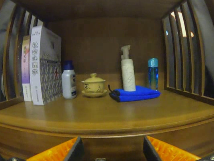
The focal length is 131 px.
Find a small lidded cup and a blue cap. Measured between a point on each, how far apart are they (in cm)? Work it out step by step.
Small lidded cup: at (93, 86), depth: about 43.0 cm
Blue cap: at (68, 65), depth: about 44.9 cm
Offset across the image: about 12.9 cm
Depth offset = 44.9 - 43.0 = 1.9 cm
Straight-line distance = sqrt(offset across the image^2 + depth offset^2) = sqrt(12.9^2 + 1.9^2) = 13.0 cm
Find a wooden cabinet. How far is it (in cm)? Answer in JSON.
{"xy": [109, 54], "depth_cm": 55.8}
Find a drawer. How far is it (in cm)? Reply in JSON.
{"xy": [113, 152], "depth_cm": 16.0}
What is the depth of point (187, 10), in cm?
32.9
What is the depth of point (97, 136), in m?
0.162
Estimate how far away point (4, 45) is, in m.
0.280
